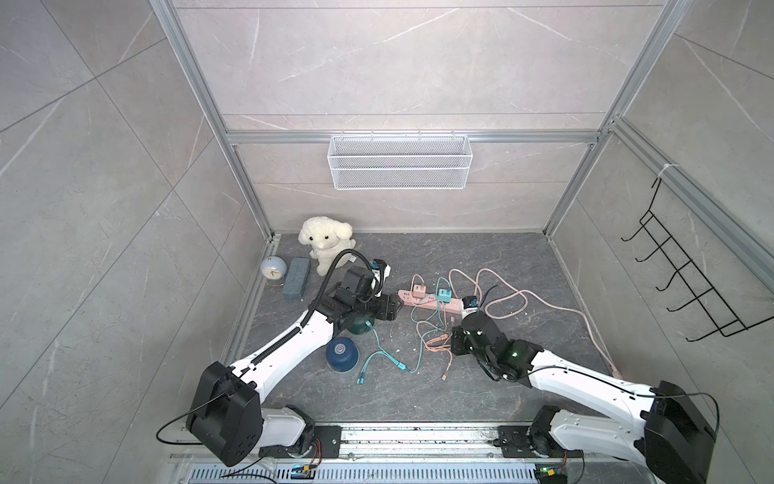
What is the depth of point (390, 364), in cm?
88.2
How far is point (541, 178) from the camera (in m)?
1.076
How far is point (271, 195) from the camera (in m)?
1.131
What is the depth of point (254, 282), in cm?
113.8
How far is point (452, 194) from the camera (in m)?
1.130
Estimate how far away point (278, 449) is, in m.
0.740
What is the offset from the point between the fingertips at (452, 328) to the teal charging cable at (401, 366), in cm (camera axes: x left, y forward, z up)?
14.5, 2.4, -11.7
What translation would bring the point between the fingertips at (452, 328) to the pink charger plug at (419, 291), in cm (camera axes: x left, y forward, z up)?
8.4, 12.4, 9.3
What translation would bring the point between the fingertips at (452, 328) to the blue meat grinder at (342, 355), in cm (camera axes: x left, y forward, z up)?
30.7, -5.8, -5.6
